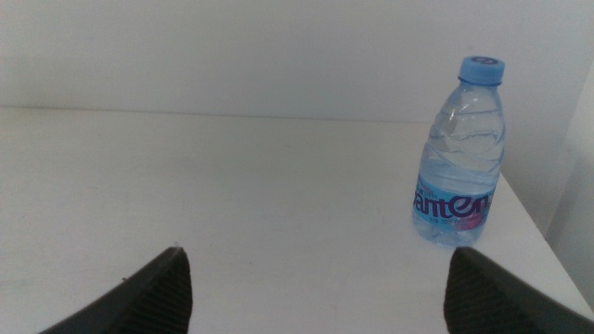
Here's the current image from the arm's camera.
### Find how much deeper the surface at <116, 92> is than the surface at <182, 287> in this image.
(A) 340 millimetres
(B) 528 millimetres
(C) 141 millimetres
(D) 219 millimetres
B

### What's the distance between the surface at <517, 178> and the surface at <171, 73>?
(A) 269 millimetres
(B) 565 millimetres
B

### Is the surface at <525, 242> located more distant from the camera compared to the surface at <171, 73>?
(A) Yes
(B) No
B

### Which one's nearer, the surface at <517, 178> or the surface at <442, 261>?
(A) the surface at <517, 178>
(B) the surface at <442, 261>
B

